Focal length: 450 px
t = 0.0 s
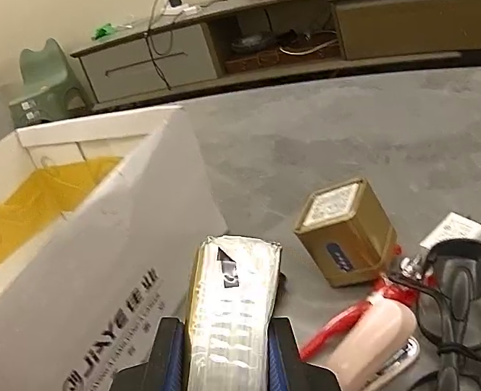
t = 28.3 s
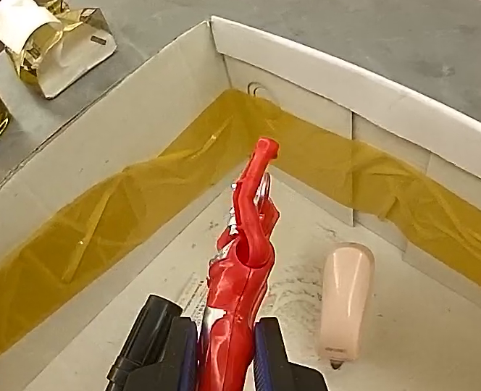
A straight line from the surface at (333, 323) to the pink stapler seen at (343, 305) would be 0.01m long.
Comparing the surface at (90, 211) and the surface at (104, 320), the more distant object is the surface at (104, 320).
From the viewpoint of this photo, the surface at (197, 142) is 0.26m away.
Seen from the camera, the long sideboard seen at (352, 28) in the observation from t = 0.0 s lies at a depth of 1.44m.
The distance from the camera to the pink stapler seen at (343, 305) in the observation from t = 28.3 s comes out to 0.21m.
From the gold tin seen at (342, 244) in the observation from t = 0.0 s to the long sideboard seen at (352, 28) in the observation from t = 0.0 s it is 1.36m.
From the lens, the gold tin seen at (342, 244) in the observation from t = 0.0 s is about 0.28m away.
